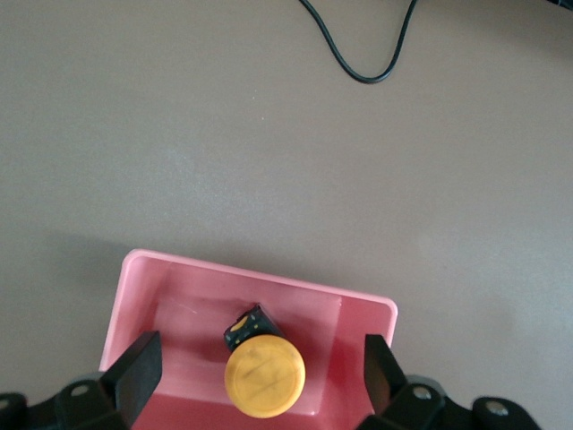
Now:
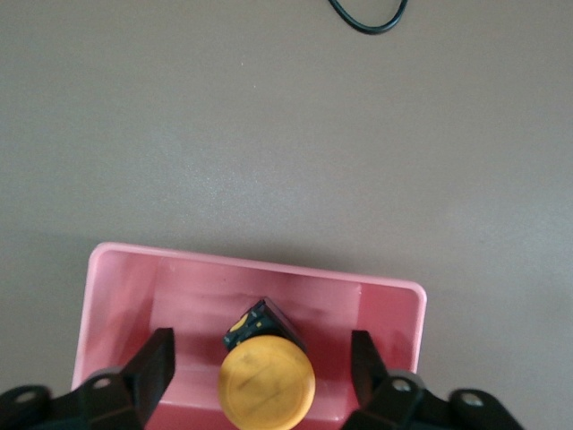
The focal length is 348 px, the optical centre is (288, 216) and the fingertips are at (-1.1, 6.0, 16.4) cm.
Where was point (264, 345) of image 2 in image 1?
[267, 342]
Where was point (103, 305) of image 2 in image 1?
[128, 302]
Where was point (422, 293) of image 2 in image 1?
[394, 308]
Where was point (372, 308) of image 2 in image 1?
[350, 318]
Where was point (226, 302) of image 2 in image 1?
[223, 305]
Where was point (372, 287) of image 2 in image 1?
[352, 299]
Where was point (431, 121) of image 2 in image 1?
[409, 162]
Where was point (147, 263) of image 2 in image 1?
[159, 267]
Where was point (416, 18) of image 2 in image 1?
[404, 74]
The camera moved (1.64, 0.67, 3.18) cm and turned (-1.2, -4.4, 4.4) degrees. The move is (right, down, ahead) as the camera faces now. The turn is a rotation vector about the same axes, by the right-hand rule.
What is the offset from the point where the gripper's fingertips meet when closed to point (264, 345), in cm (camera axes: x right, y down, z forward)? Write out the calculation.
In image 1: (267, 342)
Lens distortion: small
Corrected for the turn = (267, 342) rotated by (1.2, 4.4, -4.4) degrees = (303, 334)
Shift in x = 303 - 264 = 39 px
Pixels from centre = 303 - 288 = 15 px
Depth = (focal length * move right - pixels from centre * move ahead) / shift = (348 * 1.64 - 15 * 3.18) / 39 = (570.72 - 47.7) / 39 = 523.02 / 39 = 13.4 cm
Right of the camera = (x - centre x) * depth / focal length = (264 - 288) * 13.4 / 348 = -0.9 cm
Down from the camera = (y - centre y) * depth / focal length = (345 - 216) * 13.4 / 348 = 5.0 cm
Offset = (right, down, depth) - fingertips = (-0.9, 5.0, 13.4) - (-1.1, 6.0, 16.4) = (0.2, -1.0, -3.0) cm
If I closed now, would that point be between the fingertips? maybe
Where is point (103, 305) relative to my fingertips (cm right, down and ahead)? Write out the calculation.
In image 1: (128, 302)
Lens distortion: small
Corrected for the turn = (128, 302) rotated by (1.2, 4.4, -4.4) degrees = (166, 302)
Shift in x = 166 - 103 = 63 px
Pixels from centre = 166 - 288 = -122 px
Depth = (focal length * move right - pixels from centre * move ahead) / shift = (348 * 1.64 - (-122) * 3.18) / 63 = (570.72 - (-387.96)) / 63 = 958.68 / 63 = 15.2 cm
Right of the camera = (x - centre x) * depth / focal length = (103 - 288) * 15.2 / 348 = -8.1 cm
Down from the camera = (y - centre y) * depth / focal length = (305 - 216) * 15.2 / 348 = 3.9 cm
Offset = (right, down, depth) - fingertips = (-8.1, 3.9, 15.2) - (-1.1, 6.0, 16.4) = (-7.0, -2.1, -1.2) cm
If I closed now, would that point be between the fingertips? no
